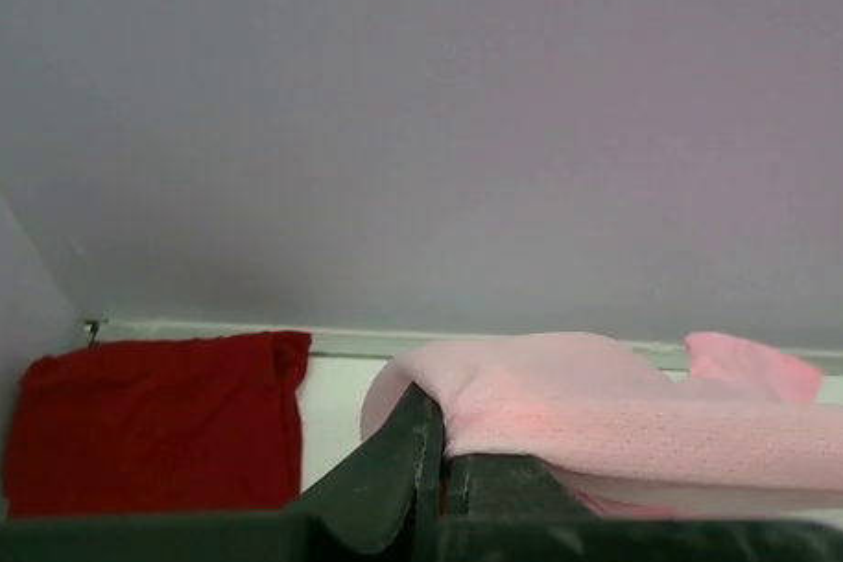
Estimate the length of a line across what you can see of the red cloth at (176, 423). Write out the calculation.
Physical size ≈ 24.5 cm
Edge pixels: (11, 430), (299, 419)
Apparent size = √((299 − 11)² + (430 − 419)²) = 288 px
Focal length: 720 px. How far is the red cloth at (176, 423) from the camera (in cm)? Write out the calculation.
Distance from the camera = focal length × physical size ÷ apparent size = 720 × 24.5 ÷ 288 = 61.2 cm
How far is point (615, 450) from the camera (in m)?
0.11
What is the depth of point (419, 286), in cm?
71.8
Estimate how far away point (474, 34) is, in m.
0.51
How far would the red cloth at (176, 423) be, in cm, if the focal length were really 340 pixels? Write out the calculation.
Distance from the camera = focal length × physical size ÷ apparent size = 340 × 24.5 ÷ 288 = 28.9 cm
